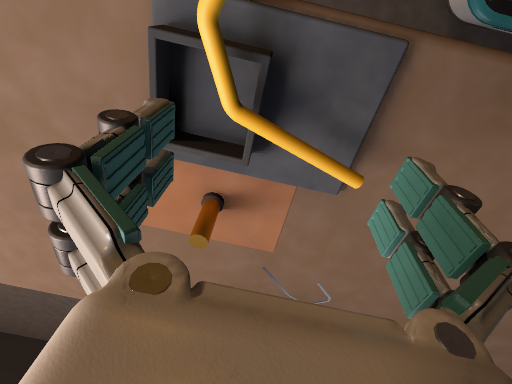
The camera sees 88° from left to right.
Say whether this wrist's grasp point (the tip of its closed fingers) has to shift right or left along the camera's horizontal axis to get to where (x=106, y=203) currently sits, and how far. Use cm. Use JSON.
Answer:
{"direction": "left", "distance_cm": 5.2}

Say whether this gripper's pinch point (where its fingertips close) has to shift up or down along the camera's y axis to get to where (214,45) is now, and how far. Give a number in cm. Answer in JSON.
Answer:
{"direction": "up", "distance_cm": 9.7}

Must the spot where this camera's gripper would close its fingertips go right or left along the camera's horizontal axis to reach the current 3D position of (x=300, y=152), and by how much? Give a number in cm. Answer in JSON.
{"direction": "right", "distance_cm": 2.8}

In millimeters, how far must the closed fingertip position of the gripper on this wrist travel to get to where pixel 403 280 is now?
79

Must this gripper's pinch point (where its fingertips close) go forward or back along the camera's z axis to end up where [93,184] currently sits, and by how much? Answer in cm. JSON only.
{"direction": "back", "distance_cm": 7.6}

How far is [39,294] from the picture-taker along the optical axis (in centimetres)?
214.7

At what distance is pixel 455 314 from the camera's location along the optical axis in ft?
0.218

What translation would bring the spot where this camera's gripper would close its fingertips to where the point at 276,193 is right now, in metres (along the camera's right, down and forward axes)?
(0.014, 0.015, 0.216)

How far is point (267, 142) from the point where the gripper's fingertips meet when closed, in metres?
0.168

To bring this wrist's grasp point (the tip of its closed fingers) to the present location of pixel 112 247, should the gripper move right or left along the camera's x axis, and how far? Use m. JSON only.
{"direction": "left", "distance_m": 0.047}

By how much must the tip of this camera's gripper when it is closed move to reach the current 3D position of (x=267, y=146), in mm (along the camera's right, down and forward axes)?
(-1, -41, 165)

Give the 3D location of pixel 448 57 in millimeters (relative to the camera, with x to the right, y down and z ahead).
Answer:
(185, -130, 256)

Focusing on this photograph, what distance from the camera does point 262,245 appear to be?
42.3 centimetres

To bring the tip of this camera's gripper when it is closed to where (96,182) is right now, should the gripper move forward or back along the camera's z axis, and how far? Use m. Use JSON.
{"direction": "back", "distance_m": 0.075}

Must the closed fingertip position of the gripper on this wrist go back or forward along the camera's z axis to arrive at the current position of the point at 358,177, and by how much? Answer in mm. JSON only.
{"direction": "forward", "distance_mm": 125}

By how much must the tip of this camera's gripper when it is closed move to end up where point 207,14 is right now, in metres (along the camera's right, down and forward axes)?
(-0.048, -0.113, 0.040)

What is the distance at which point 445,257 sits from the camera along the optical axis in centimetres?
9.9

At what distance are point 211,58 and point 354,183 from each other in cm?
17.9
